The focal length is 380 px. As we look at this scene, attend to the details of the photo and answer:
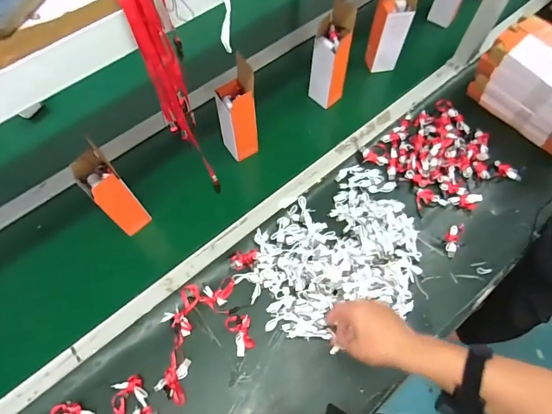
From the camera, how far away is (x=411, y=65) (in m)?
1.16

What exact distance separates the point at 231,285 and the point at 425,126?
0.59 metres

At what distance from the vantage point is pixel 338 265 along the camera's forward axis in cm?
68.9

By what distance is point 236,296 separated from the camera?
0.75 metres

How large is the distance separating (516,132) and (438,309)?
508 mm

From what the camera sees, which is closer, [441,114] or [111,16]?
[111,16]

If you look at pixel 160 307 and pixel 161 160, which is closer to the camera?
pixel 160 307

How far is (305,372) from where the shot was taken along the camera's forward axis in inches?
26.98

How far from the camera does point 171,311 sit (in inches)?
29.01

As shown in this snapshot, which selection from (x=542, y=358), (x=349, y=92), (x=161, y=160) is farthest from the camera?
(x=542, y=358)

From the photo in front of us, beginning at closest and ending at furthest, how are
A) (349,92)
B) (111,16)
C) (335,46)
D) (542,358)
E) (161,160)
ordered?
(111,16)
(335,46)
(161,160)
(349,92)
(542,358)

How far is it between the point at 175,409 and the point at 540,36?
1019 mm

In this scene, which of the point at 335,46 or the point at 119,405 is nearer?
the point at 119,405

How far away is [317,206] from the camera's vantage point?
82.8 cm

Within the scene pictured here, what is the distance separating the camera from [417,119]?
0.92 m

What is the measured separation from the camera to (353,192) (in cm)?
84.2

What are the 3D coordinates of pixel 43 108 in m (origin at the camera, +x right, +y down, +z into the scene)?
(-0.554, -0.234, 0.943)

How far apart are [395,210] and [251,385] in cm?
44.4

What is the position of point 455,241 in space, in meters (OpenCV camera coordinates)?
(0.376, 0.072, 0.779)

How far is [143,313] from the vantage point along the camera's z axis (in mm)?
743

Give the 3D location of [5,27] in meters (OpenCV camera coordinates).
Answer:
(-0.195, -0.130, 0.288)

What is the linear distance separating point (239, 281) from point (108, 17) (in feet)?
1.74

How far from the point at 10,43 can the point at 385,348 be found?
0.49 m
